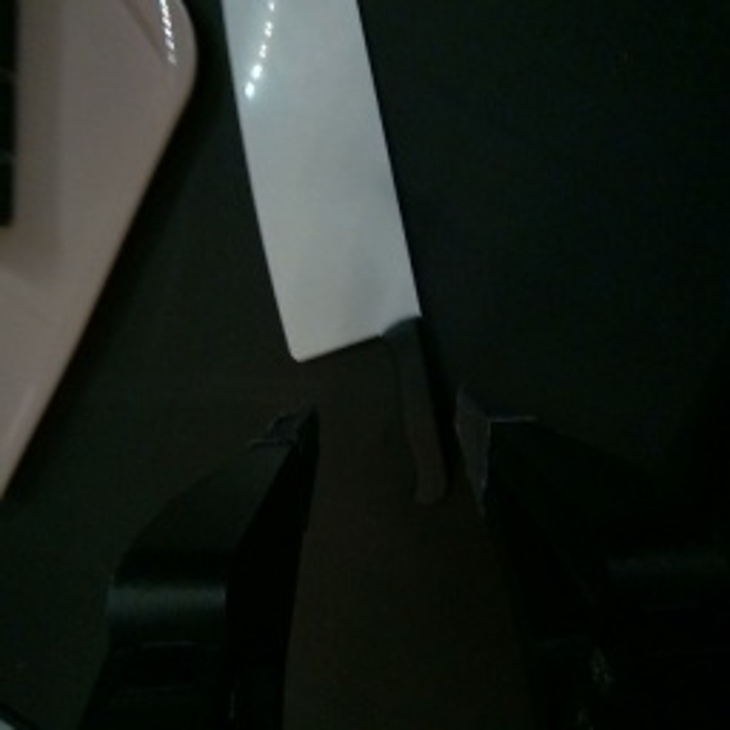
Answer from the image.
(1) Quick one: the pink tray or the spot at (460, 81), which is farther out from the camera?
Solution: the pink tray
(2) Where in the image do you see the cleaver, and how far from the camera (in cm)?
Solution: (320, 172), 14.5 centimetres
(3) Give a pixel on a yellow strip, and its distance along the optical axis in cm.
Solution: yellow strip not visible
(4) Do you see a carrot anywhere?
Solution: no
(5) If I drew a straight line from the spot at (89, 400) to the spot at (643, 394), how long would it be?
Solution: ~20.8 centimetres
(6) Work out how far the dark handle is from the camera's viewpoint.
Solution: ~15.5 centimetres
